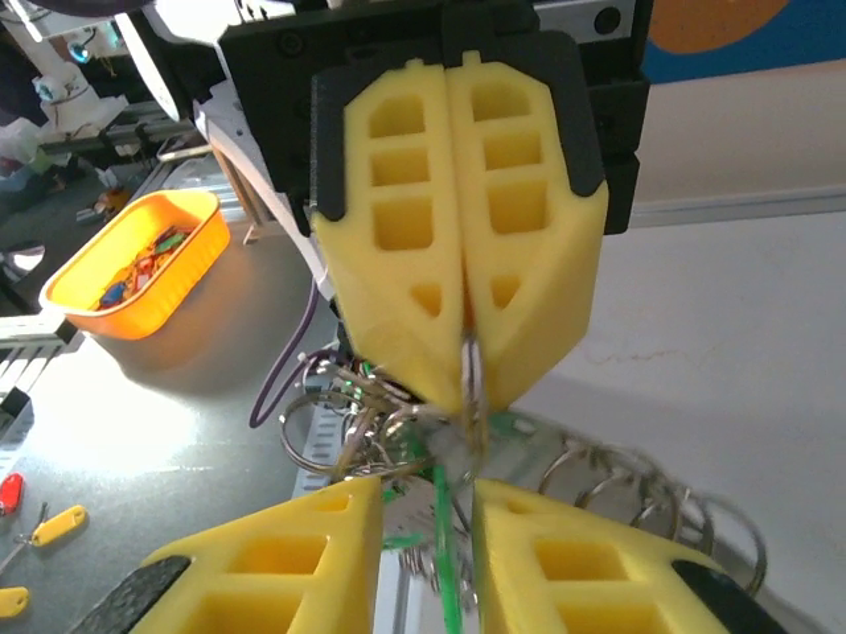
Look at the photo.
**Question:** Does the orange tub at 77,284 have a width smaller than 5 inches? Write 1 for yes and 0 for no.
**Answer:** 0

**Question:** Up or down: where is the orange tub at 77,284 in the image relative to the yellow tag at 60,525?
**Answer:** up

